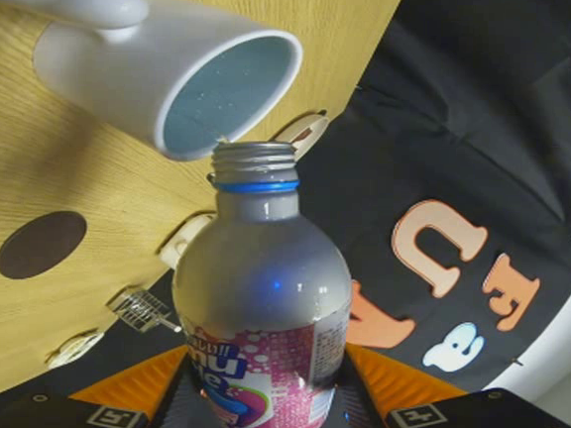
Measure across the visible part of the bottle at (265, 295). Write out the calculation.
True size ≈ 5.9 cm
Edge pixels: (172, 295), (351, 295)
Size in the image = 351 - 172 = 179 px
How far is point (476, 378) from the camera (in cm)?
79.1
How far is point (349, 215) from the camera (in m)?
0.905
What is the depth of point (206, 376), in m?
0.108
